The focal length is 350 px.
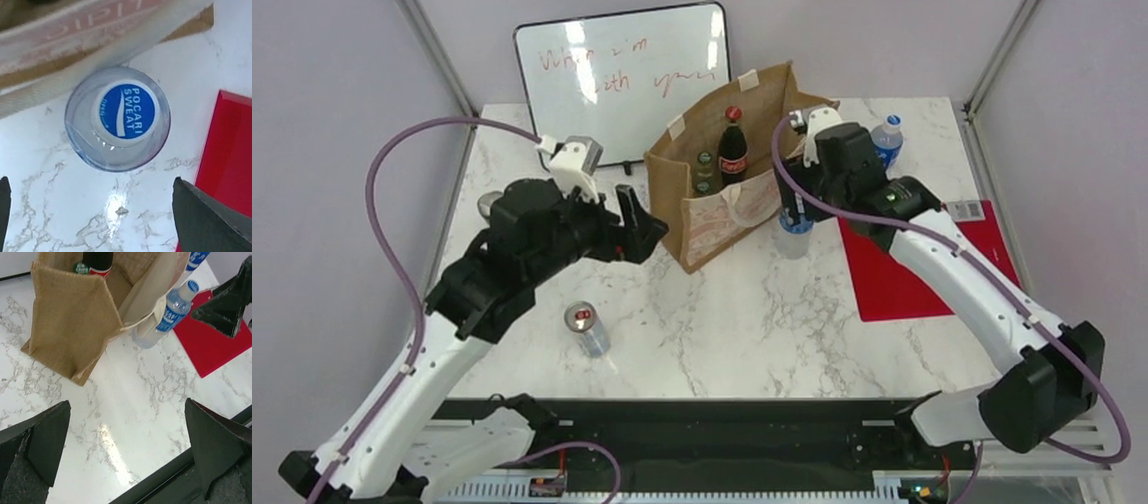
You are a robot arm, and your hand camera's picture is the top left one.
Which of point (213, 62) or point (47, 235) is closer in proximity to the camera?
point (47, 235)

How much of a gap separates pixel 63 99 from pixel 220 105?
0.532 feet

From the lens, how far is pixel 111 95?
0.503 ft

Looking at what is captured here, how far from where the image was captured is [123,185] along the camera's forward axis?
358mm

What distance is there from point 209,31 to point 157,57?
0.06 metres

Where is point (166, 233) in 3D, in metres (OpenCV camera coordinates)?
(0.041, 0.111, 0.360)

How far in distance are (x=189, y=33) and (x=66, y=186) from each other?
0.669 ft

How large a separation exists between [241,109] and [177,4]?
0.746 feet

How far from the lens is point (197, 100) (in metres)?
0.37

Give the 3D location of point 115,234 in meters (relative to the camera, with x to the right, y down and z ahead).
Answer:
(-0.011, 0.112, 0.354)

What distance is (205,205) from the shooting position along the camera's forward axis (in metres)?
0.11

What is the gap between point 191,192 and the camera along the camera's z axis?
0.415 ft

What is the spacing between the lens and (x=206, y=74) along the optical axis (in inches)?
14.69

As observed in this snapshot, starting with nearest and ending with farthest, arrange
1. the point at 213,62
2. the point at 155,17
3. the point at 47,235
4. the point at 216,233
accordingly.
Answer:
1. the point at 216,233
2. the point at 155,17
3. the point at 47,235
4. the point at 213,62

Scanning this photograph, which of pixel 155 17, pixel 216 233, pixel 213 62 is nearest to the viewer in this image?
pixel 216 233

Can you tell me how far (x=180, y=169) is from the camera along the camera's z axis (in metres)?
0.36

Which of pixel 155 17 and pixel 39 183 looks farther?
pixel 39 183

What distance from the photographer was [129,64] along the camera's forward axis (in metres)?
0.36

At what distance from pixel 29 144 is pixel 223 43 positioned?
0.23 meters

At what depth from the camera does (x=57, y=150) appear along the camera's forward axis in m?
0.35

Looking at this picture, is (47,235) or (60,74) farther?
(47,235)

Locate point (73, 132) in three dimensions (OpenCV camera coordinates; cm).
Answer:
(-3.0, 0.4, 19.4)

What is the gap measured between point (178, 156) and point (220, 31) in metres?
0.14
